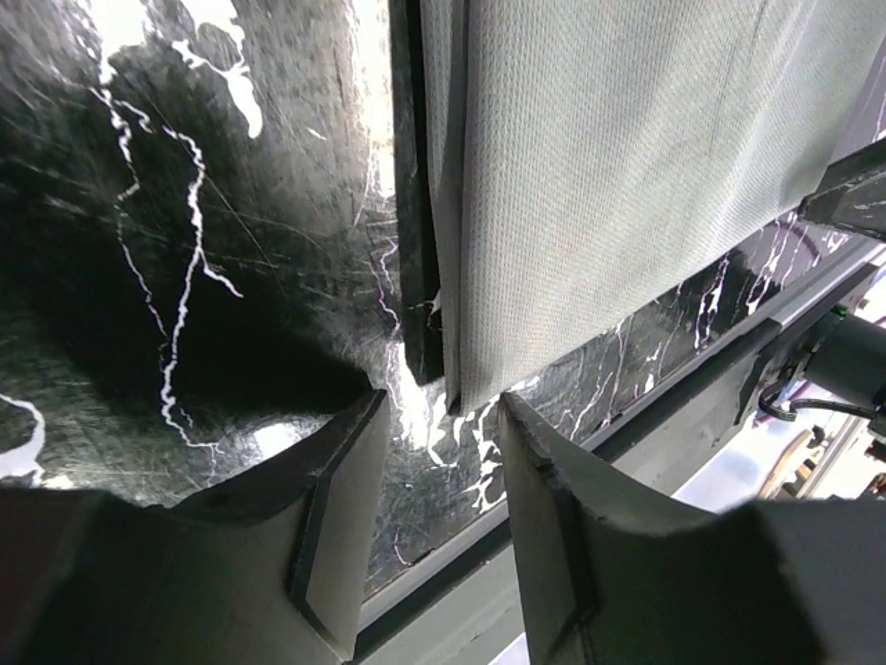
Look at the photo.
**Lateral offset, tool tip to the grey cloth @ (613,142) (inches)? Return JSON. Count left as positive.**
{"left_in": -1.7}

**How far is the grey cloth @ (613,142) in front of your fingers, counting only the direction they point (inches)? Return JSON.**
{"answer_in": 1.6}

